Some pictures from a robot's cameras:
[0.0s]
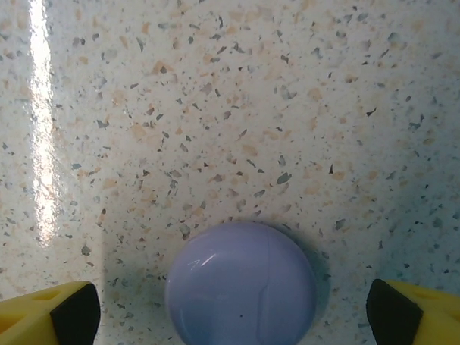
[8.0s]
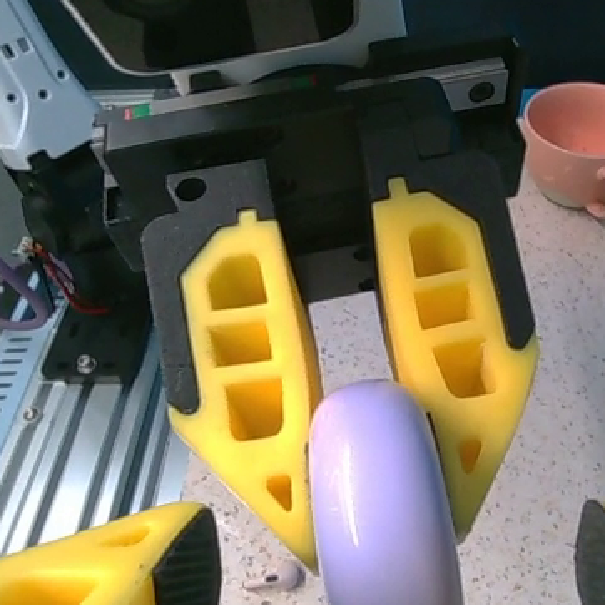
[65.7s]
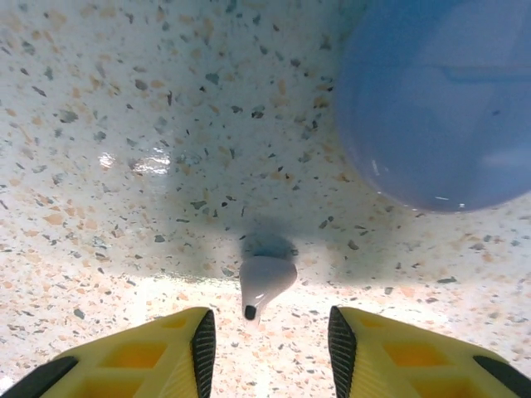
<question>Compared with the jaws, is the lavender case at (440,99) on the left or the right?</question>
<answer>right</answer>
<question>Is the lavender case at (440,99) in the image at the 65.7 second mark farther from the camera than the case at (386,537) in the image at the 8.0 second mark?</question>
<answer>no</answer>
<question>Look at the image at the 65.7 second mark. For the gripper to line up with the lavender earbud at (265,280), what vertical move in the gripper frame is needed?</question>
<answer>up 12 millimeters</answer>
